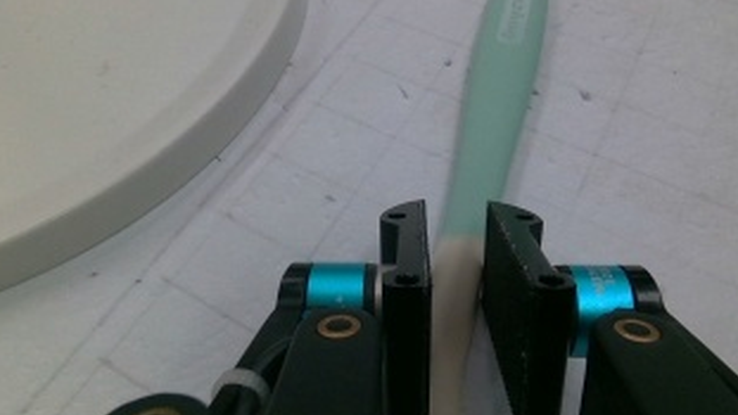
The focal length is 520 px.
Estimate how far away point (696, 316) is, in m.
0.109
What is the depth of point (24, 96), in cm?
12.5
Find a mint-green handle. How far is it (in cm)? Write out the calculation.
Location: (511, 27)
Endpoints: (465, 90), (528, 102)
Size in pixels = √((528 − 465)² + (102 − 90)²) = 64 px
True size ≈ 1.7 cm
Distance = focal length × true size ÷ size in pixels = 520 × 1.7 ÷ 64 = 13.8 cm
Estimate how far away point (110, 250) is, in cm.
11.7
